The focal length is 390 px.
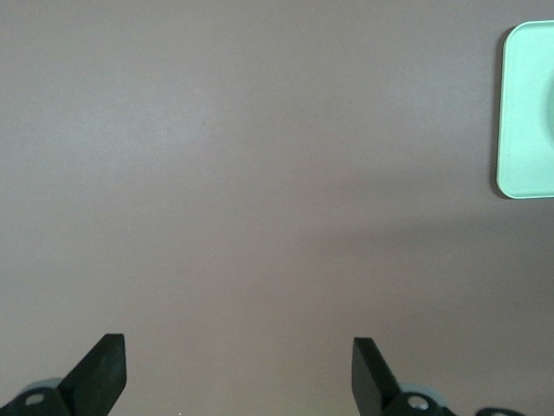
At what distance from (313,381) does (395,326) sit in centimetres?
17.1

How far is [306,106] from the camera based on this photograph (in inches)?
23.71

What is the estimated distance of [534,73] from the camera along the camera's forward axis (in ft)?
1.979

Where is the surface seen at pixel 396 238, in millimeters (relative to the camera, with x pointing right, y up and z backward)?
(195, -50, -638)

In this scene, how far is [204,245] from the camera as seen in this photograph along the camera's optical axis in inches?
24.79

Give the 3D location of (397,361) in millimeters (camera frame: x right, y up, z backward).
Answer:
(209, -267, -671)

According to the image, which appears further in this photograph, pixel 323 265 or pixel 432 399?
pixel 323 265

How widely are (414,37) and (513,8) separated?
153 millimetres

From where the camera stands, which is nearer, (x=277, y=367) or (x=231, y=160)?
(x=231, y=160)

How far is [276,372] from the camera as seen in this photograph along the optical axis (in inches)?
26.26

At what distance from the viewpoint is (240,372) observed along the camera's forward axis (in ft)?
2.182

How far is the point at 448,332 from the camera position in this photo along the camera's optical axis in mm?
666

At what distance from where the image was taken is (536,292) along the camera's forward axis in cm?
66.0

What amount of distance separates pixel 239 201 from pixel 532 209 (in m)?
0.478

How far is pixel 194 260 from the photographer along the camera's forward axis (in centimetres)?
63.3

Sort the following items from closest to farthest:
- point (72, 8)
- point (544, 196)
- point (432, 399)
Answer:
point (432, 399) → point (72, 8) → point (544, 196)

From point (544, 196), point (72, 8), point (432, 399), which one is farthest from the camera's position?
point (544, 196)

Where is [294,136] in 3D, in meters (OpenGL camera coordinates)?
(0.027, 0.111, -0.608)

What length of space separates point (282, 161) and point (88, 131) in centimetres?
31.1

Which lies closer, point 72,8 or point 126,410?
point 72,8

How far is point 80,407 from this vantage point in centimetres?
11.3

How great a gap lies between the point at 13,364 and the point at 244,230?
0.474 m

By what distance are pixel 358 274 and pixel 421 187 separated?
17.3 centimetres
